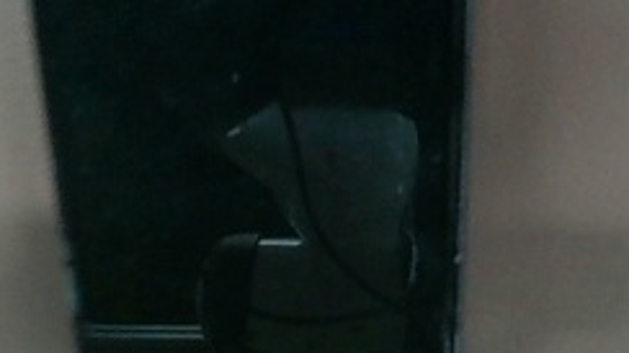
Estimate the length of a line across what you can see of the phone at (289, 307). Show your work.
Real size ≈ 6.7 cm
Endpoints: (76, 307), (457, 307)
Size in the image = 457 − 76 = 381 px
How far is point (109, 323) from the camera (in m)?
0.176
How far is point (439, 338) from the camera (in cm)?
17.7
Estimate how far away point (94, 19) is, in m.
0.155
